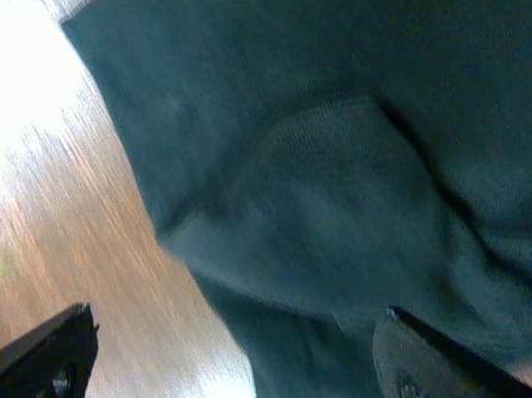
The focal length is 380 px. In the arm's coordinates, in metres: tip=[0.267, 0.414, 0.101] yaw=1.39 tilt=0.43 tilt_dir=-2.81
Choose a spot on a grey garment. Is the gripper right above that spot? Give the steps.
Grey garment: at (365, 115)
Where the gripper would land: (276, 248)
Offset right in the picture ≈ 0.039 m
Offset up in the picture ≈ 0.062 m
Picture right, in the arm's axes = (cos(yaw), sin(yaw)) = (cos(1.39), sin(1.39)) = (0.180, 0.984)
Picture up, in the arm's axes = (-sin(yaw), cos(yaw)) = (-0.984, 0.180)
Move = offset right · picture right + offset up · picture up = 0.039 · (0.180, 0.984) + 0.062 · (-0.984, 0.180) = (-0.054, 0.050) m
Goal = tip + move = (0.267, 0.414) + (-0.054, 0.050) = (0.213, 0.464) m
Length of the move = √((-0.054)² + 0.050²) = 0.074 m
Lined up (within 0.02 m)? 0.074 ≥ 0.02, so no
